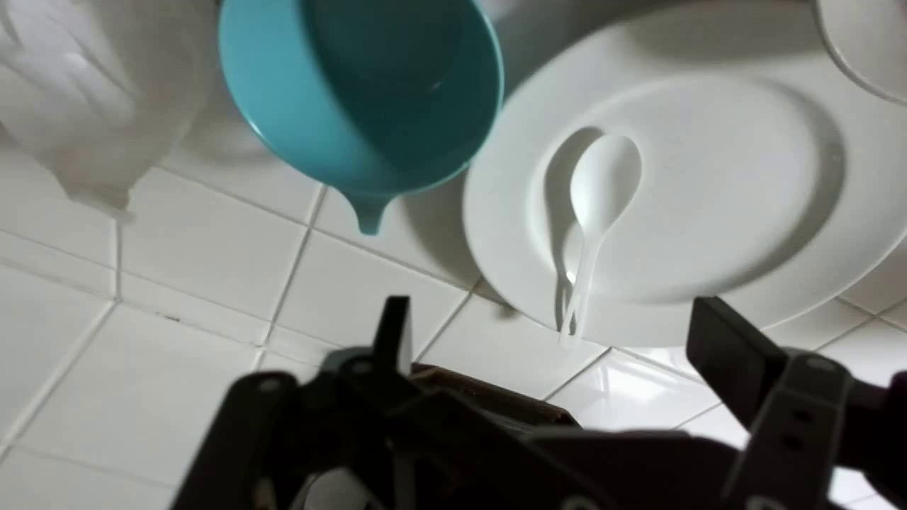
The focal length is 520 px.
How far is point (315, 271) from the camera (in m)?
0.34
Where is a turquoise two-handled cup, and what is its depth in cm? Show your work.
Location: (283, 91)
Endpoints: (244, 117), (494, 117)
Span in the image = 494 - 244 = 250 px
Real span: about 9.1 cm
Distance from the camera = focal length * real span / span in the image = 520 * 9.1 / 250 = 18.9 cm
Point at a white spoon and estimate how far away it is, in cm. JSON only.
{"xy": [601, 184], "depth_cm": 25.6}
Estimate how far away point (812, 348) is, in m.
0.34
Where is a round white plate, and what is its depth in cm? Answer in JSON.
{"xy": [730, 190], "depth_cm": 25.5}
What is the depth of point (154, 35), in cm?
22.0
